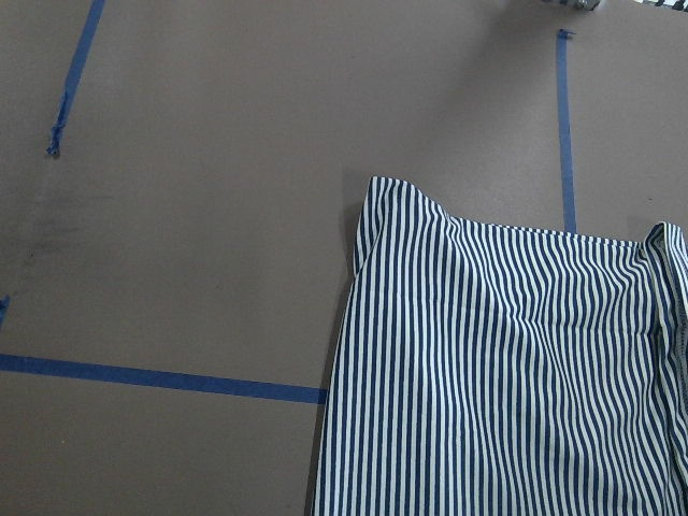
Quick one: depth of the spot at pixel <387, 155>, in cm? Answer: 39.9 cm
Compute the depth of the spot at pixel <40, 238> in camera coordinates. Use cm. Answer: 34.2 cm
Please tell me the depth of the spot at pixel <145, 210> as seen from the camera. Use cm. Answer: 35.8 cm
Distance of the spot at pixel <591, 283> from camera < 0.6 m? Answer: yes
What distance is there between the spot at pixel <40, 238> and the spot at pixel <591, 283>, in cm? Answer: 39.8 cm
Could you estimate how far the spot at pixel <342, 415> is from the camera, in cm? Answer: 32.9 cm
